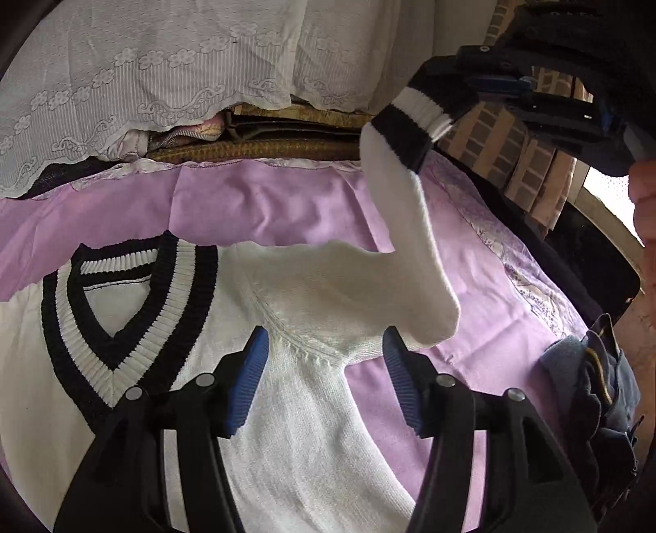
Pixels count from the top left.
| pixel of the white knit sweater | [295, 418] |
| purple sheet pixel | [263, 201] |
